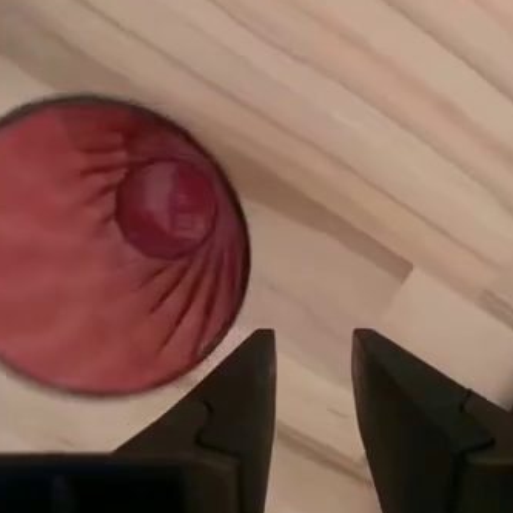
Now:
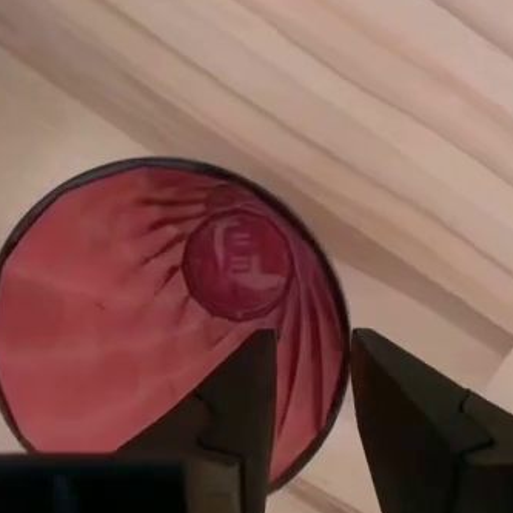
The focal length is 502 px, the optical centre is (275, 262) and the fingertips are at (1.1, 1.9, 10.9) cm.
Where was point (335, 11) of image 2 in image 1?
out of view
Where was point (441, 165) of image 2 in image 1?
[342, 111]
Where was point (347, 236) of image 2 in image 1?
[259, 177]
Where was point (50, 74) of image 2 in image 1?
out of view
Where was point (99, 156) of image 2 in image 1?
[21, 101]
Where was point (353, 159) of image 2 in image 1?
[263, 106]
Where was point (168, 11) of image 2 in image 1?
out of view
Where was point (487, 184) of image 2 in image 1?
[382, 127]
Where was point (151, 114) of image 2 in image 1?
[68, 63]
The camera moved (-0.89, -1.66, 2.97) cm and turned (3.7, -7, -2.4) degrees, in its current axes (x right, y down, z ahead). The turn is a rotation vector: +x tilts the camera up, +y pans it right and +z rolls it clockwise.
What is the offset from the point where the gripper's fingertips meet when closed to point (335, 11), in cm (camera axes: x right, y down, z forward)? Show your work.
Same point in image 1: out of view, so can't triangulate
Depth by eye ≈ 26.3 cm
Right of the camera = (x − centre x) × depth / focal length = (335 − 275) × 26.3 / 502 = 3.1 cm
Down from the camera = (y − centre y) × depth / focal length = (11 − 262) × 26.3 / 502 = -13.2 cm
Offset = (right, down, depth) − fingertips = (3.1, -13.2, 26.3) − (1.1, 1.9, 10.9) = (2.0, -15.1, 15.4) cm
Would closing now pinch that exact spot? no
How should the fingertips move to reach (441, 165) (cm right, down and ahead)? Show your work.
Same point in image 1: (342, 111)
Lens distortion: small
With the camera's turn undone = (342, 111) rotated by (-3.7, 7, 2.4) degrees = (410, 147)
Parallax in x = 410 − 441 = -31 px
Pixels from centre = 410 − 275 = 135 px
Depth = (focal length × move right − pixels from centre × move ahead) / parallax = (502 × (-0.89) − 135 × 2.97) / (-31) = (-446.78 − 400.95) / (-31) = -847.73 / (-31) = 27.3 cm
Right of the camera = (x − centre x) × depth / focal length = (441 − 275) × 27.3 / 502 = 9.0 cm
Down from the camera = (y − centre y) × depth / focal length = (165 − 262) × 27.3 / 502 = -5.3 cm
Offset = (right, down, depth) − fingertips = (9.0, -5.3, 27.3) − (1.1, 1.9, 10.9) = (7.9, -7.2, 16.4) cm
Would closing now pinch that exact spot? no
